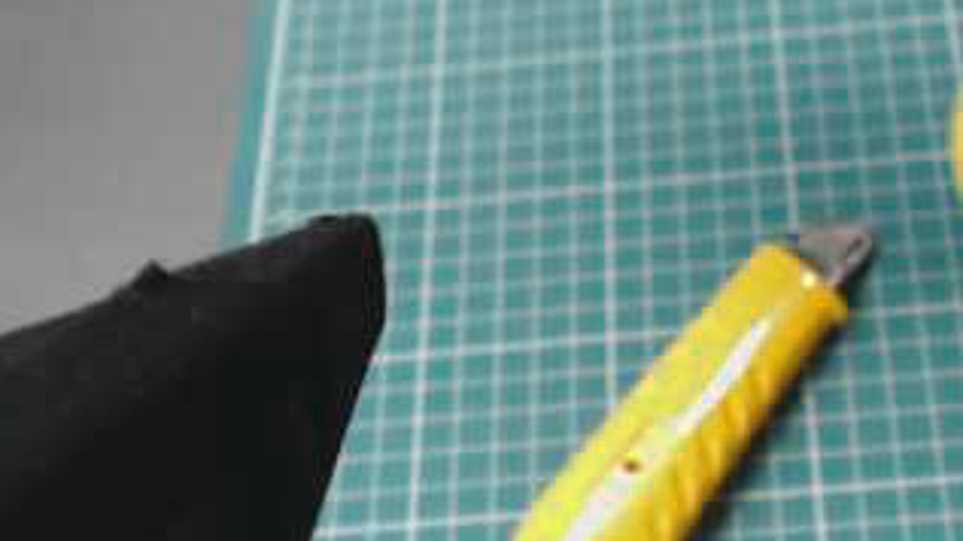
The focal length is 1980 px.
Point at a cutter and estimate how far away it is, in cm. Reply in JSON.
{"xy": [685, 463], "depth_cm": 45.1}
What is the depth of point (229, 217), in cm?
53.5
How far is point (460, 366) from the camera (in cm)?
49.3
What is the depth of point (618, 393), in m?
0.482
